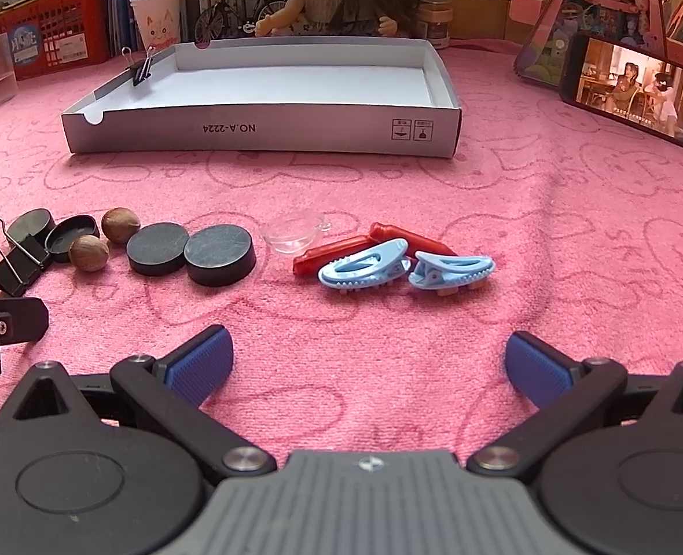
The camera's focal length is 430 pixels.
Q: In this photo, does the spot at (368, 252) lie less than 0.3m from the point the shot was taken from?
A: Yes
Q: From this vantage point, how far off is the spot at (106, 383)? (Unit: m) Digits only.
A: 0.086
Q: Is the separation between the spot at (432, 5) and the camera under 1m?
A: Yes
